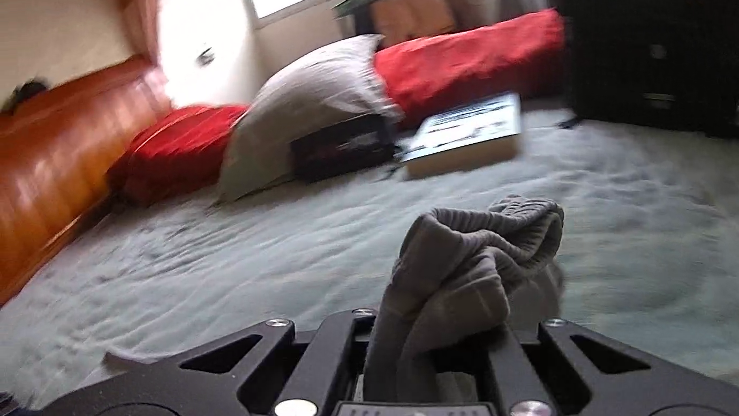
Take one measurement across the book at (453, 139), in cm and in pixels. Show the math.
True size ≈ 19.1 cm
Endpoints: (406, 152), (520, 123)
Apparent size = √((520 - 406)² + (152 - 123)²) = 118 px
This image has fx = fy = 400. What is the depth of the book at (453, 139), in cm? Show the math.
Distance from the camera = focal length · true size / apparent size = 400 · 19.1 / 118 = 64.7 cm
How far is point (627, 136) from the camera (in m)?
0.51
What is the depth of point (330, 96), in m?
0.79
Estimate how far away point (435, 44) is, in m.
1.04
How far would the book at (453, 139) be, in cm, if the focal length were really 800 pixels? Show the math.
Distance from the camera = focal length · true size / apparent size = 800 · 19.1 / 118 = 129.5 cm
